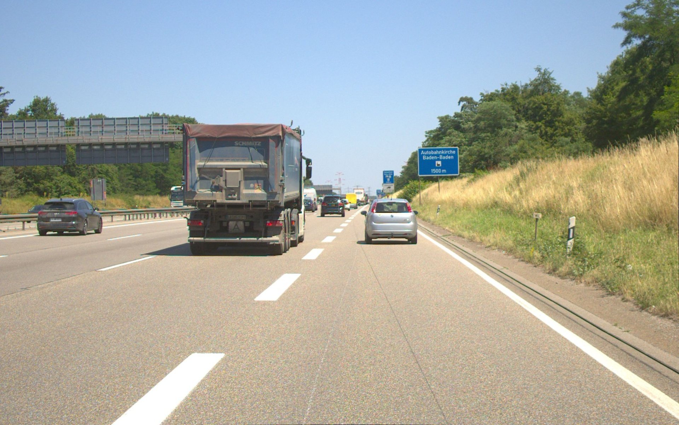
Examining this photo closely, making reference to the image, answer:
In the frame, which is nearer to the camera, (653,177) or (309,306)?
(309,306)

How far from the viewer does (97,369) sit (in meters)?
10.6

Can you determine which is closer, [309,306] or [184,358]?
[184,358]

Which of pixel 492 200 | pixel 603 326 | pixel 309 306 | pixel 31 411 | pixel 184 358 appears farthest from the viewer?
pixel 492 200

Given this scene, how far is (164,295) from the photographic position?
1824 cm

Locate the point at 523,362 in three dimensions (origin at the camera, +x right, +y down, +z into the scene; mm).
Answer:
(1719, 1412, 11178)

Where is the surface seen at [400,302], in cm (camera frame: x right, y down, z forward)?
(91, 134, 1731)

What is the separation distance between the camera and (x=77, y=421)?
8.20 metres

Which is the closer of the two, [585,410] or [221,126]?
[585,410]

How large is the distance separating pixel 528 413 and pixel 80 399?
3.33m

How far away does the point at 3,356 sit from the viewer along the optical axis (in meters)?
11.4

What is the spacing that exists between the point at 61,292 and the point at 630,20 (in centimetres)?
5977

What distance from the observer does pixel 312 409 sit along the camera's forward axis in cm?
875

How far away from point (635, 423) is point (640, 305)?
8.62 m

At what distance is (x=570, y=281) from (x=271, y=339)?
938 centimetres

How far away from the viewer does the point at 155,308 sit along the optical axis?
16334 millimetres

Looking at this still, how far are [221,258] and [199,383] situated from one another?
18845mm

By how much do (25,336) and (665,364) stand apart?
664 cm

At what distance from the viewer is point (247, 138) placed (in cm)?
2919

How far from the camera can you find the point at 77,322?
1450cm

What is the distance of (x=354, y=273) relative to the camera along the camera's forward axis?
77.6ft

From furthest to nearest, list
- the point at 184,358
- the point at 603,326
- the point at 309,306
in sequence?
1. the point at 309,306
2. the point at 603,326
3. the point at 184,358

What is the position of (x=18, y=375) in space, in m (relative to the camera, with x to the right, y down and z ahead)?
(-2.68, 1.40, 10.19)
